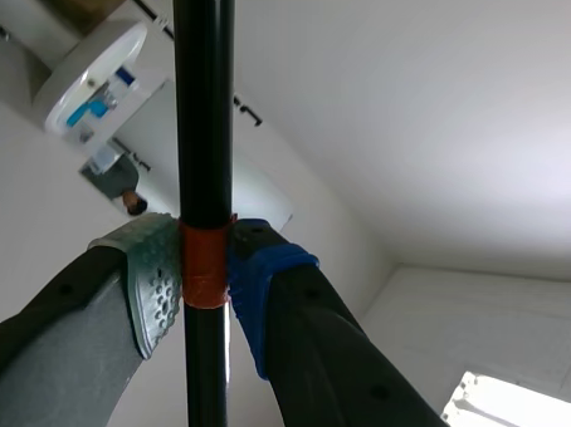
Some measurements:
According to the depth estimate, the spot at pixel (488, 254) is 226 centimeters from the camera.
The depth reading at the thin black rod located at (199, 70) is 10 centimeters.
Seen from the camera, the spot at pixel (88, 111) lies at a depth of 207 centimeters.
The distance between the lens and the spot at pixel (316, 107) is 215 centimeters.
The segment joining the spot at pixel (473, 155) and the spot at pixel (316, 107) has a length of 69 centimeters.
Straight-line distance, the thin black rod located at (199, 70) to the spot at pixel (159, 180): 231 centimeters.
